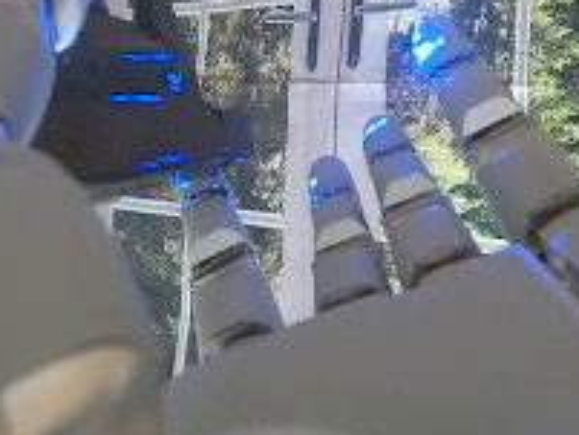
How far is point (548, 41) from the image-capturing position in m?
0.476

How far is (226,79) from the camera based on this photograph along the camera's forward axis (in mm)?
650

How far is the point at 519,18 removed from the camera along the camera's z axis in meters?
0.488

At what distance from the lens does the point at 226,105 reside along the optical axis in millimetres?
648

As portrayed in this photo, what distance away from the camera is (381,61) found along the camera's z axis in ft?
1.814

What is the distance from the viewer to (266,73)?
2.040ft

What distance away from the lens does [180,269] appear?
2.257 feet

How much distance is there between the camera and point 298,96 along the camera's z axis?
23.71 inches
